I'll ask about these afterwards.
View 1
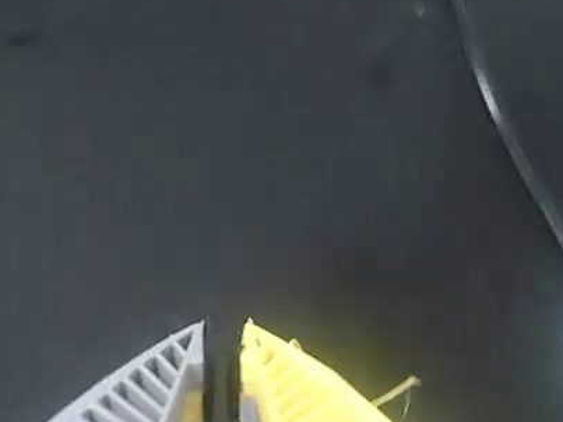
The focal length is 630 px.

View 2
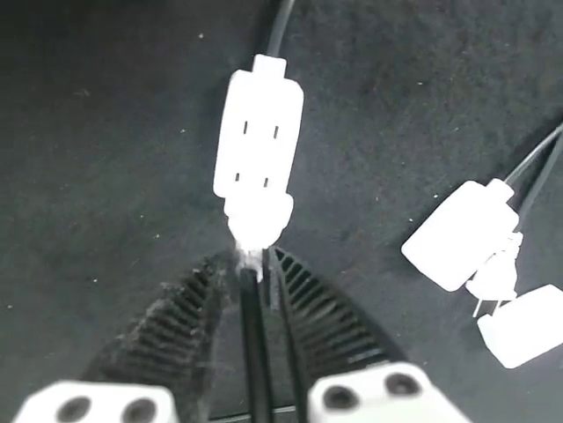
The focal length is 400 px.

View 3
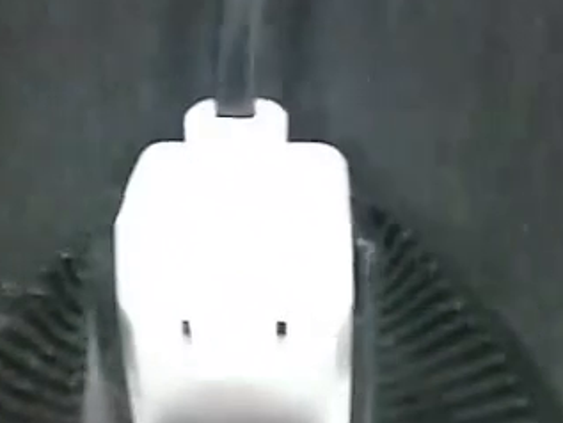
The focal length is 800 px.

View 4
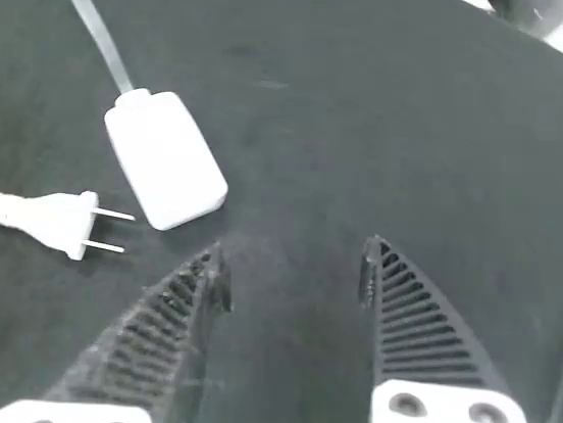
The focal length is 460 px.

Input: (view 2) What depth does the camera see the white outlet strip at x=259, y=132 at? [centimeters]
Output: 15.0 cm, roughly.
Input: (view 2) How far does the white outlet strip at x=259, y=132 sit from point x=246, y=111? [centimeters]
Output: Approximately 0.9 cm.
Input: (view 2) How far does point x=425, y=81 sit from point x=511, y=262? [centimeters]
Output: They're about 11.2 cm apart.
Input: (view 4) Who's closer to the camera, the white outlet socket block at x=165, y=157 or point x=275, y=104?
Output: The white outlet socket block at x=165, y=157 is closer to the camera.
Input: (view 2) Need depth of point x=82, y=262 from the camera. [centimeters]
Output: Looks like 18.8 cm.
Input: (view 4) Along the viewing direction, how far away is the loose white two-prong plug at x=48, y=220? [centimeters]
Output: Its depth is about 16.5 cm.
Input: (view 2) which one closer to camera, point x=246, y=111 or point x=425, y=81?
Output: The closer one is point x=246, y=111.
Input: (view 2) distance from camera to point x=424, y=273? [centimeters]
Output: Point x=424, y=273 sits about 20.2 cm away.
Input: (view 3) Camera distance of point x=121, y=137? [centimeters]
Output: Roughly 11.9 cm.
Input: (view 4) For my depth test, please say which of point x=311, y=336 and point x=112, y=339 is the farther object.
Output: Point x=311, y=336 is further.
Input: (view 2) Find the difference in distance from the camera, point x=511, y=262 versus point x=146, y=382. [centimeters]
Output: Point x=511, y=262 sits 13.5 cm further back.
